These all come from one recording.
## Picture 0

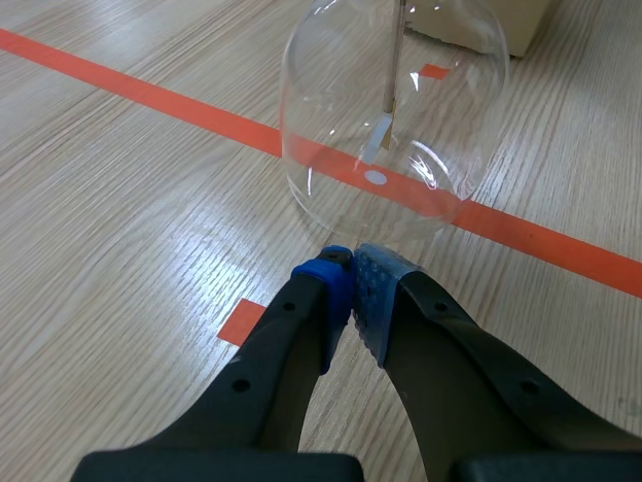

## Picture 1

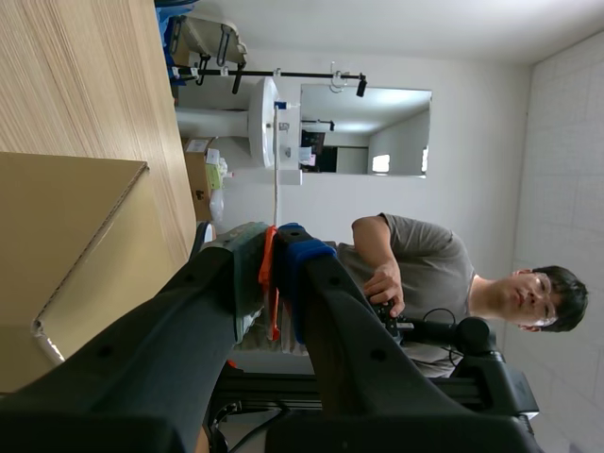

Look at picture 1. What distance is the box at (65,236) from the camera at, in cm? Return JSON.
{"answer_cm": 14}

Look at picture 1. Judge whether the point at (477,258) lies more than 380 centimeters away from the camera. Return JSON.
{"answer": false}

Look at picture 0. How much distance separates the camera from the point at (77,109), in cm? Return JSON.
{"answer_cm": 25}

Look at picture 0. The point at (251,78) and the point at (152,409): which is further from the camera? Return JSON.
{"answer": "point at (251,78)"}

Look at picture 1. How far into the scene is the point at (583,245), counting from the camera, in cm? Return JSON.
{"answer_cm": 195}

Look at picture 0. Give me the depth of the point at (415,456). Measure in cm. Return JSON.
{"answer_cm": 14}

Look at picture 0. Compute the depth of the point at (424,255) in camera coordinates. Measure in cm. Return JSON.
{"answer_cm": 19}

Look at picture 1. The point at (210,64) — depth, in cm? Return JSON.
{"answer_cm": 206}

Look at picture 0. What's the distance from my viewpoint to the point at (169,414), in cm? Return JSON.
{"answer_cm": 15}

